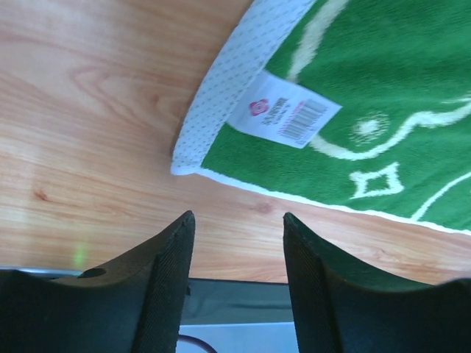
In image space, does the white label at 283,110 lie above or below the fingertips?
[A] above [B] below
A
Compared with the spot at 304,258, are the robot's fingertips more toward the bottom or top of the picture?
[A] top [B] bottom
A
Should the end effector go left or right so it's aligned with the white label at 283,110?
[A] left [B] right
B
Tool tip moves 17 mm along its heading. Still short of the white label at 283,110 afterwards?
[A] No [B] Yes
B
